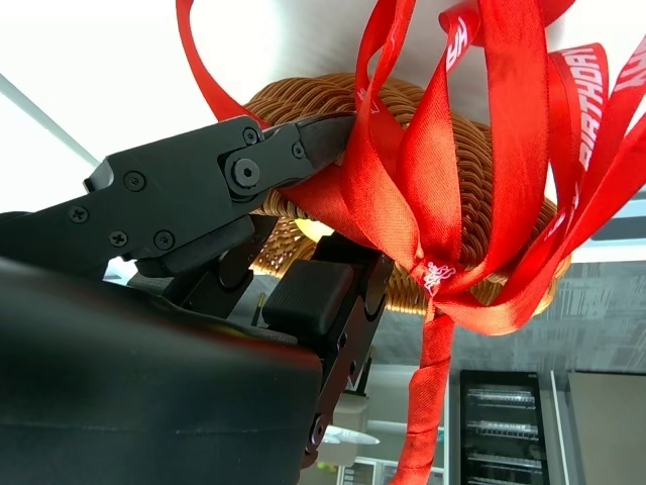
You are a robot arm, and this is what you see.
Prompt: Does the spot at x=157, y=45 or the spot at x=614, y=252 sit farther from the camera?
Response: the spot at x=614, y=252

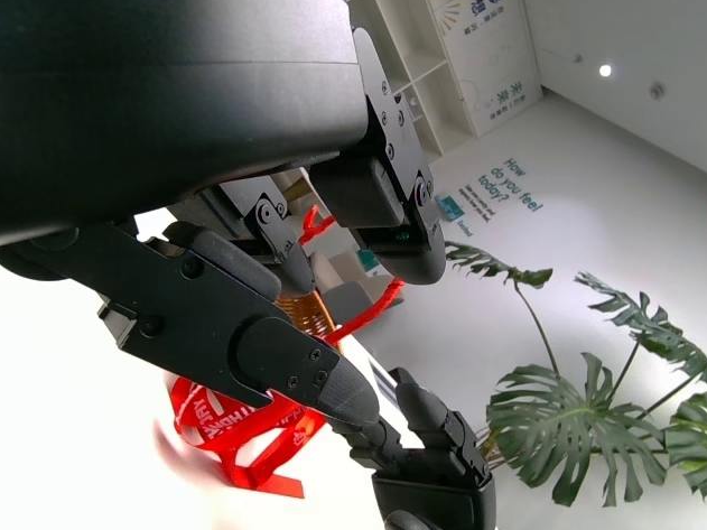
Prompt: Does the ribbon located at x=238, y=426 or the spot at x=483, y=235 sit farther from the camera?
Response: the spot at x=483, y=235

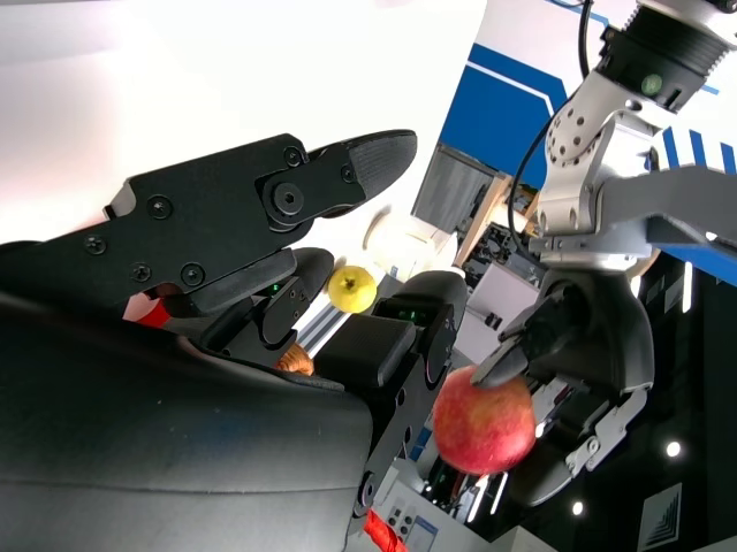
Prompt: Does the spot at x=628, y=452 or the apple located at x=484, y=422 sit farther from the camera?
Response: the spot at x=628, y=452

